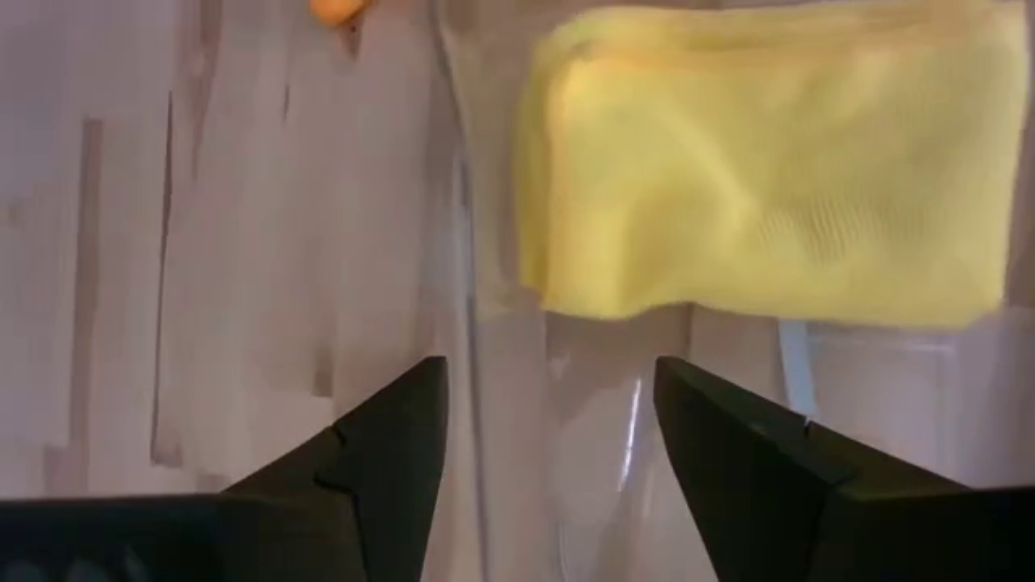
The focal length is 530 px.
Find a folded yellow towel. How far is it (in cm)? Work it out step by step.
Pixel: (760, 154)
Endpoints: (513, 164), (1018, 164)
Apparent span = 1018 - 513 = 505 px
Physical span ≈ 14.4 cm
Depth = focal length * physical span / apparent span = 530 * 14.4 / 505 = 15.1 cm
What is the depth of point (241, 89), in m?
0.225
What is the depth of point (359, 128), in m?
0.219
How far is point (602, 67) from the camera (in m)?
0.147
